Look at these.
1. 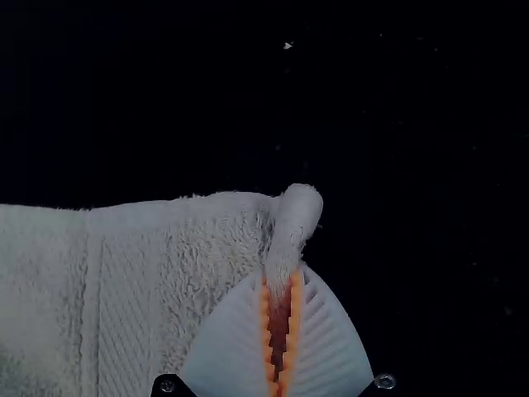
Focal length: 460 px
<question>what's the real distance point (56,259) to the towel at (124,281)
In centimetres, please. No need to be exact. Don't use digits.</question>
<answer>three centimetres</answer>
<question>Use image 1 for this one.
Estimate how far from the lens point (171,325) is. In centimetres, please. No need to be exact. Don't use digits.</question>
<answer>twelve centimetres</answer>
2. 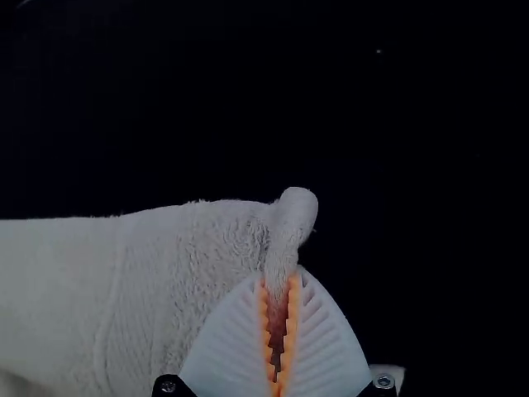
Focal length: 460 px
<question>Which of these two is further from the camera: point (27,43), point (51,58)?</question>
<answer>point (27,43)</answer>
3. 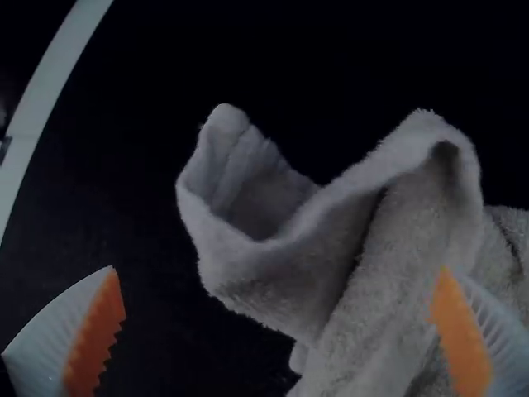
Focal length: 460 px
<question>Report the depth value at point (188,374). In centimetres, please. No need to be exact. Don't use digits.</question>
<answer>twenty-five centimetres</answer>
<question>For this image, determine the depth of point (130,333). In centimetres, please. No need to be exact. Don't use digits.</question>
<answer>twenty-nine centimetres</answer>
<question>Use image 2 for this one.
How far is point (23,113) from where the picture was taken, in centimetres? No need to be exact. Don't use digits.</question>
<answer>thirty-nine centimetres</answer>
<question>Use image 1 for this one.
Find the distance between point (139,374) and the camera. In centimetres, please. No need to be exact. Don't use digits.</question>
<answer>twelve centimetres</answer>
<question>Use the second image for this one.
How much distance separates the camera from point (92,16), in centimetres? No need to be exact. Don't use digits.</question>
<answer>forty-six centimetres</answer>
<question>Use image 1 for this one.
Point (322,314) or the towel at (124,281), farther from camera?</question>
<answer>the towel at (124,281)</answer>
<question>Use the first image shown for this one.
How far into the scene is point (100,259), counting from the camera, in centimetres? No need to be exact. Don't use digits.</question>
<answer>thirteen centimetres</answer>
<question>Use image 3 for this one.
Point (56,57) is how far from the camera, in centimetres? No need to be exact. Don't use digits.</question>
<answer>fifty-eight centimetres</answer>
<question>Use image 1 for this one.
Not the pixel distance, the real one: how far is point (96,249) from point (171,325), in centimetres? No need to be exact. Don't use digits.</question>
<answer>three centimetres</answer>
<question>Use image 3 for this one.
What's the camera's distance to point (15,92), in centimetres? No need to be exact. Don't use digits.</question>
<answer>sixty-three centimetres</answer>
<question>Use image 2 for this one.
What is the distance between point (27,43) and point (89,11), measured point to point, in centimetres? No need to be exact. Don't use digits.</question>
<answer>twelve centimetres</answer>
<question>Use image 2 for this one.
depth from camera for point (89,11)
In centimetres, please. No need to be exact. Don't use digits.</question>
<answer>forty-seven centimetres</answer>
